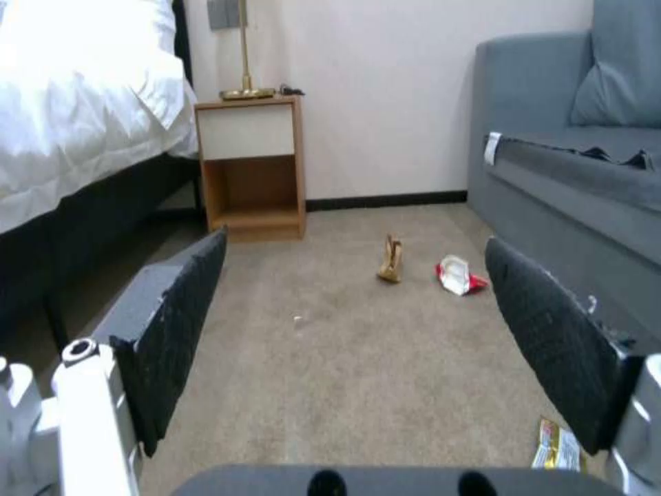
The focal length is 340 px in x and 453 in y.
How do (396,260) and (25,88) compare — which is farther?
(396,260)

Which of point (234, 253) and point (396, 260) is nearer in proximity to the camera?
point (396, 260)

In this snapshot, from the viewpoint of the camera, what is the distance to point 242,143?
1.320m

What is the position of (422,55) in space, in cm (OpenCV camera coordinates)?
(43.0, -66.7, 156.9)

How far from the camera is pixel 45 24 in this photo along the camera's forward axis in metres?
1.262

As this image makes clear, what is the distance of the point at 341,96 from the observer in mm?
1612

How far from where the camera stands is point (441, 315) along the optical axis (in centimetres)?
95.0

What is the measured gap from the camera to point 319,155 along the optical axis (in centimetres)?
167.4

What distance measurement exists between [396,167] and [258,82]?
736 mm

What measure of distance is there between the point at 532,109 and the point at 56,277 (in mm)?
1721

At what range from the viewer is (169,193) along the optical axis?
131.2cm

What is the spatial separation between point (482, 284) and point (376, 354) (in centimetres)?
42.7

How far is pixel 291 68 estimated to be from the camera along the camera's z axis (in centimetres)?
158.4

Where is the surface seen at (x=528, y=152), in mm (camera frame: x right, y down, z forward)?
(648, -229, 1097)

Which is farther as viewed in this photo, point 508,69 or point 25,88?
point 508,69

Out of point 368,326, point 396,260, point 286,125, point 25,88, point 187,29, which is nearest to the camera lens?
point 25,88

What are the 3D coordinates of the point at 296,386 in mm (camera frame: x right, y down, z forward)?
(-76, 237, 756)

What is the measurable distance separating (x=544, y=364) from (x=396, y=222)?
1462mm

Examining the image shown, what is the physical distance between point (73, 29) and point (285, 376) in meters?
1.255

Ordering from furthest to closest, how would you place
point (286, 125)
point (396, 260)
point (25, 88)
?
1. point (286, 125)
2. point (396, 260)
3. point (25, 88)

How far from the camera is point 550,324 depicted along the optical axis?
0.329 feet

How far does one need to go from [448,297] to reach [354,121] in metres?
0.873

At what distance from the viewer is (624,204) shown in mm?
726
